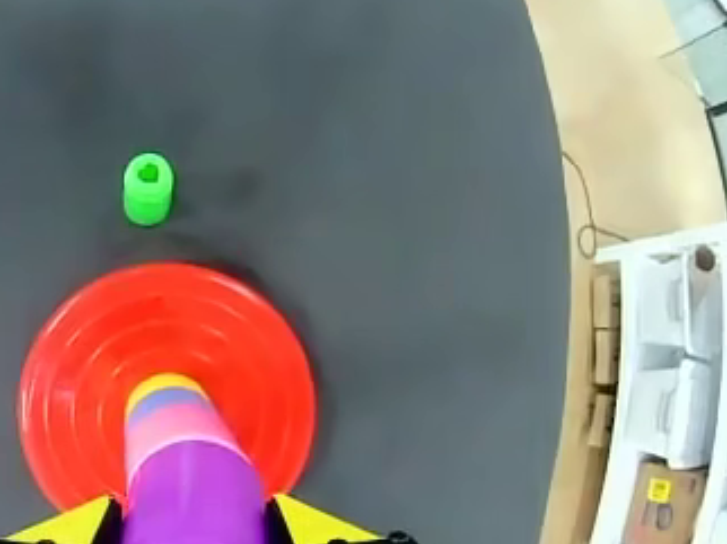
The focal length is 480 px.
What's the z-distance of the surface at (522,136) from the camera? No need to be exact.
~0.40 meters
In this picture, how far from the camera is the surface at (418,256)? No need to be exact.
~0.33 meters
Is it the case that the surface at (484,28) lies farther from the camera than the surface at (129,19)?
yes
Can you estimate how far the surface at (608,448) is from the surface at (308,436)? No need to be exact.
~1.57 meters
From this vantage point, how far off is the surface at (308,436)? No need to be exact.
~0.26 meters
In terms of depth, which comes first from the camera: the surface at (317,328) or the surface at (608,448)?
the surface at (317,328)
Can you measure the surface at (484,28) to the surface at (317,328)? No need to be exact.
~0.33 meters
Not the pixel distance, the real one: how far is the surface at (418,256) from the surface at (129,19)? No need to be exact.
~0.26 meters
